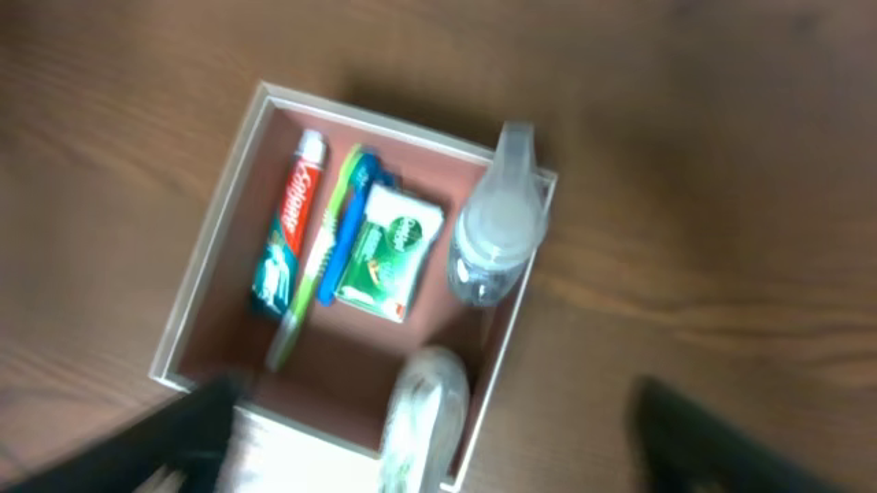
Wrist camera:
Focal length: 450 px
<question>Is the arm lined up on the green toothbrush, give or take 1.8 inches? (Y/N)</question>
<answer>N.</answer>
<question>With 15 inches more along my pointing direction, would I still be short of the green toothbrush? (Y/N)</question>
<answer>N.</answer>
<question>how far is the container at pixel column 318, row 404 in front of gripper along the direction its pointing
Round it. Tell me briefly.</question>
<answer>7 inches from the fingertips.</answer>
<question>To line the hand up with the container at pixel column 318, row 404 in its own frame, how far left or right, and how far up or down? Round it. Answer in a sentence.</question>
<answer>The gripper should go 3 inches to the left and 7 inches down.</answer>
